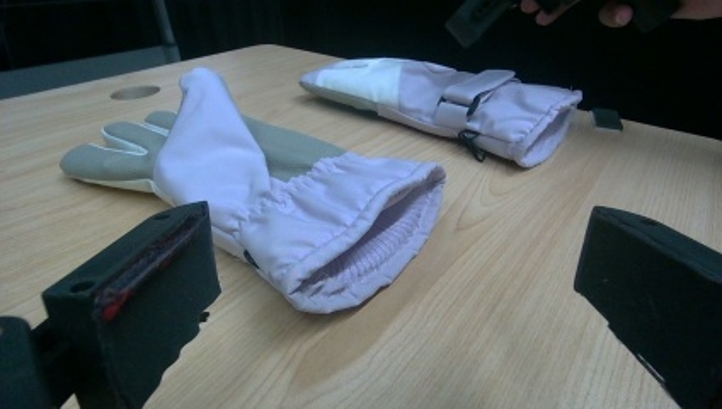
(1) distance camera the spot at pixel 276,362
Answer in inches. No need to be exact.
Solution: 6 in
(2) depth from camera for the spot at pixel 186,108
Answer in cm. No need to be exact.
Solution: 22 cm
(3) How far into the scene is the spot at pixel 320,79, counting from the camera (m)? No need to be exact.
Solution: 0.36 m
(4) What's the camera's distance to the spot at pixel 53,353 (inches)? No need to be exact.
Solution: 2 in
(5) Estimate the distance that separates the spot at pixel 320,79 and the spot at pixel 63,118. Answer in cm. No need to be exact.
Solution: 25 cm
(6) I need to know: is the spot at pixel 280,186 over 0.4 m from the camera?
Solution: No
